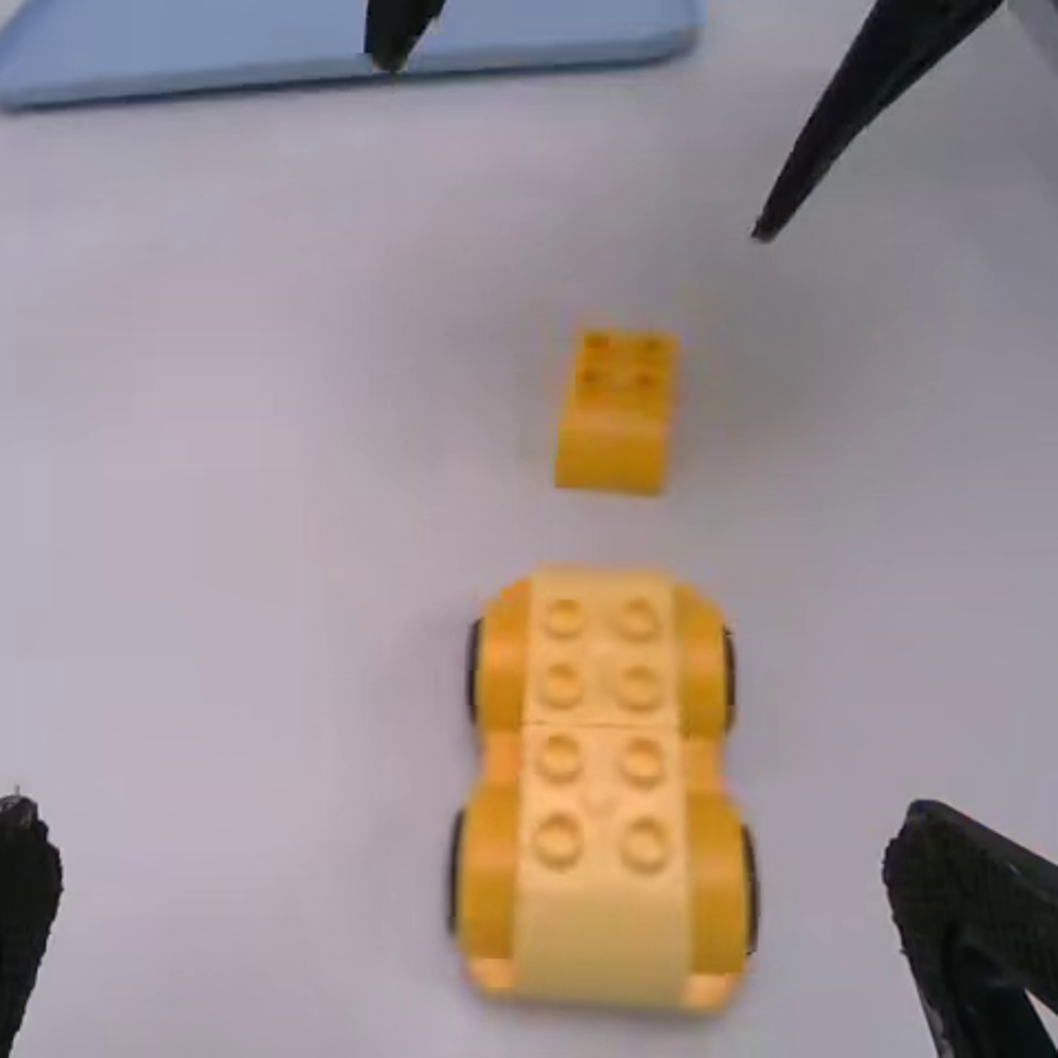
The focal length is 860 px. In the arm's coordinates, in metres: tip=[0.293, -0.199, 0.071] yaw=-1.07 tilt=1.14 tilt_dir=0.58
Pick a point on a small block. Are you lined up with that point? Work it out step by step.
Small block: at (616, 419)
Where the gripper would land if it went straight down: (539, 1001)
Offset right in the image ≈ 0.031 m
Offset up in the image ≈ 0.147 m
Image right, in the arm's axes = (cos(yaw), sin(yaw)) = (cos(-1.07), sin(-1.07)) = (0.480, -0.877)
Image up, in the arm's axes = (-sin(yaw), cos(yaw)) = (0.877, 0.480)
Move = offset right × image right + offset up × image up = 0.031 × (0.480, -0.877) + 0.147 × (0.877, 0.480) = (0.144, 0.043) m
New position = tip + move = (0.293, -0.199) + (0.144, 0.043) = (0.437, -0.156) m
Distance to move = √(0.144² + 0.043²) = 0.150 m
Lined up (within 0.02 m)? 0.150 ≥ 0.02, so no
